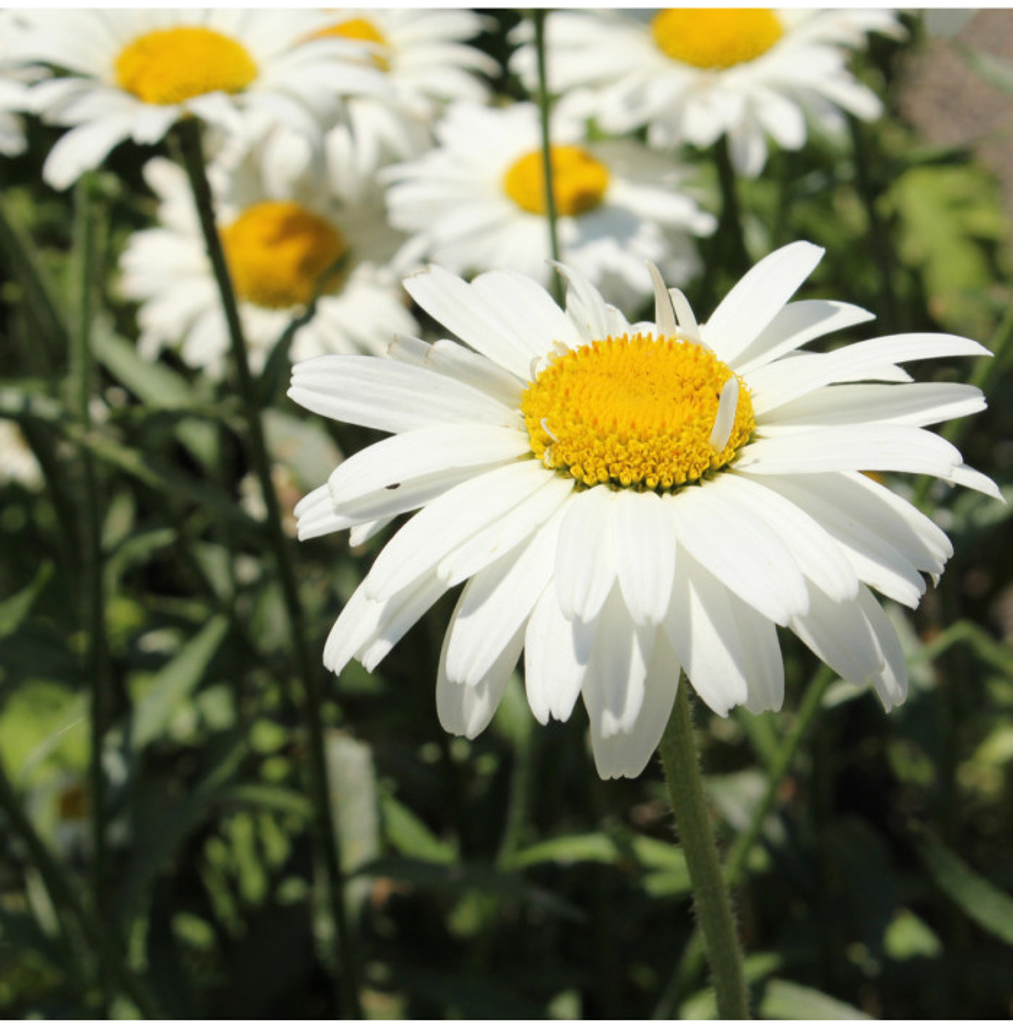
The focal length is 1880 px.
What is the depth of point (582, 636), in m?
0.200
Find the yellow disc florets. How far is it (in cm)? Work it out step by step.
Pixel: (634, 413)
Edge pixels: (524, 413), (750, 413)
Size in pixels = 750 - 524 = 226 px
Real size ≈ 2.6 cm
Depth = focal length · real size / size in pixels = 1880 · 2.6 / 226 = 21.6 cm
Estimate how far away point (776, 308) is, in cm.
23.0
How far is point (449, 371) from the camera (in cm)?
22.8
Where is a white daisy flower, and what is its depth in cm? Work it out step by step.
Pixel: (637, 497)
Edge pixels: (301, 508), (990, 485)
Size in pixels = √((990 - 301)² + (508 - 485)²) = 689 px
Real size ≈ 7.8 cm
Depth = focal length · real size / size in pixels = 1880 · 7.8 / 689 = 21.3 cm
